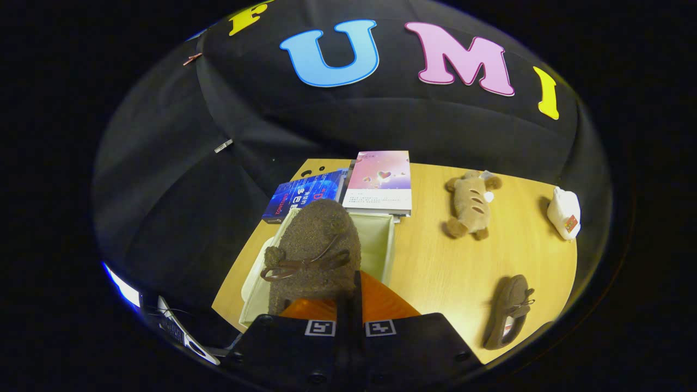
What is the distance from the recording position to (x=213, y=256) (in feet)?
2.224

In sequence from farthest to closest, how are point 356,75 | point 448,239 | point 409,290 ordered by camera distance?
1. point 356,75
2. point 448,239
3. point 409,290

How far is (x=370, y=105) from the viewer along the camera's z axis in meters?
0.528

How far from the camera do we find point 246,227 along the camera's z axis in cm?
87.2

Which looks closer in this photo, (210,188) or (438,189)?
(438,189)

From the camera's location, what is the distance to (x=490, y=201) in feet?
1.366

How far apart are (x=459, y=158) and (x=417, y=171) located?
0.204 metres

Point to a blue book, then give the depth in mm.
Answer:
(302, 196), 518 mm

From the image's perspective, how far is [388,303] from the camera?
8.9cm

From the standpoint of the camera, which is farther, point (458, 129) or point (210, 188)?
point (210, 188)

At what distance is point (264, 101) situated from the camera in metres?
0.603

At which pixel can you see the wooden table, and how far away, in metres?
(435,272), 0.338 metres

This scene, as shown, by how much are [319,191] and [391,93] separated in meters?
0.435

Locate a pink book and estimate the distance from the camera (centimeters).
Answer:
[380, 182], 43.0 centimeters

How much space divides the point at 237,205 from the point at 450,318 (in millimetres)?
1034

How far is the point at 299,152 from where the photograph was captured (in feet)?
2.747

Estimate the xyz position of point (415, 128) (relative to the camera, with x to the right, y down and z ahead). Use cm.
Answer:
(22.2, -30.5, 55.1)

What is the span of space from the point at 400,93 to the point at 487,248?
576 mm

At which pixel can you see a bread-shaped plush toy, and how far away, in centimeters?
(471, 205), 36.2 centimeters

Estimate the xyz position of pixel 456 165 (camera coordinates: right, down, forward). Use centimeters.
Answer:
(40.9, -17.1, 61.5)

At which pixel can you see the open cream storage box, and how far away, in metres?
(380, 238), 0.312 metres

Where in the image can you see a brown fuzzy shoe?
(314, 250)

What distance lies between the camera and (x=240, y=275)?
416mm
